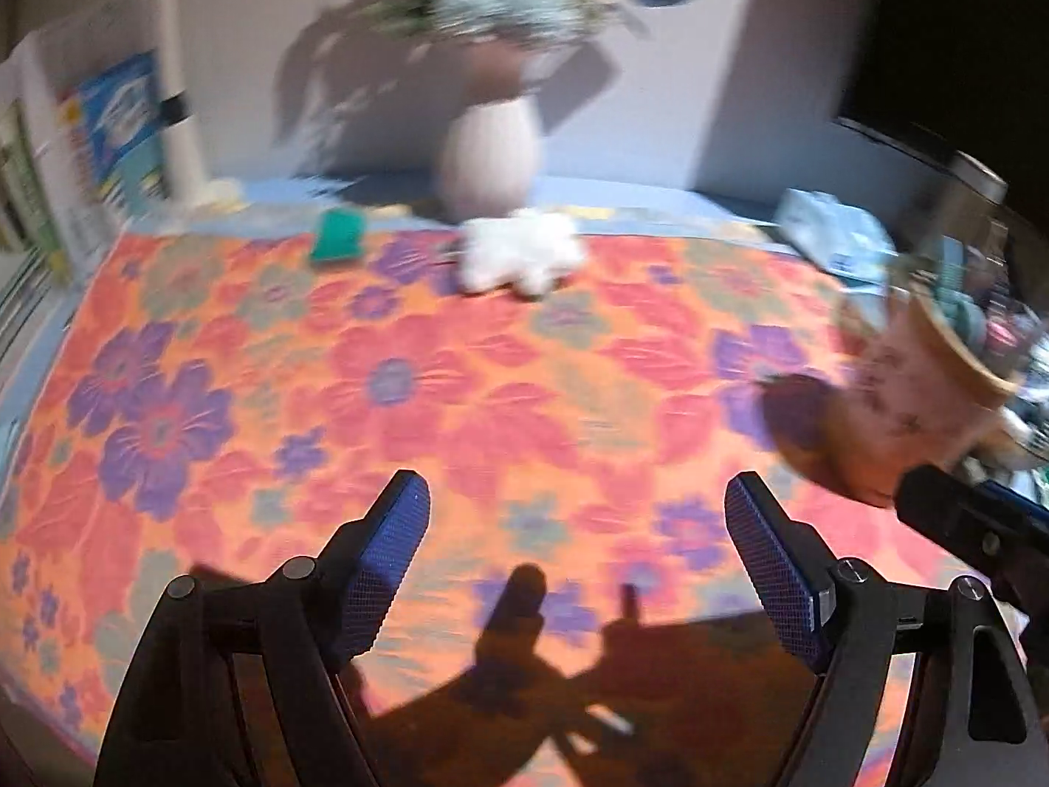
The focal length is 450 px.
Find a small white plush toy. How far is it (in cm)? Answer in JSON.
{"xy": [520, 250], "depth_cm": 31.0}
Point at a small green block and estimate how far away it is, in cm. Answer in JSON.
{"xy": [336, 235], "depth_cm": 30.8}
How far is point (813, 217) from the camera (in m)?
0.406
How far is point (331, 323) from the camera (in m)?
0.278
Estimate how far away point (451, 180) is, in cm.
34.5
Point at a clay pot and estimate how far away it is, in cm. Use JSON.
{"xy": [909, 408], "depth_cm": 19.4}
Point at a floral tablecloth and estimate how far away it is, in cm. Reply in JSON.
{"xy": [401, 379], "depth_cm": 25.6}
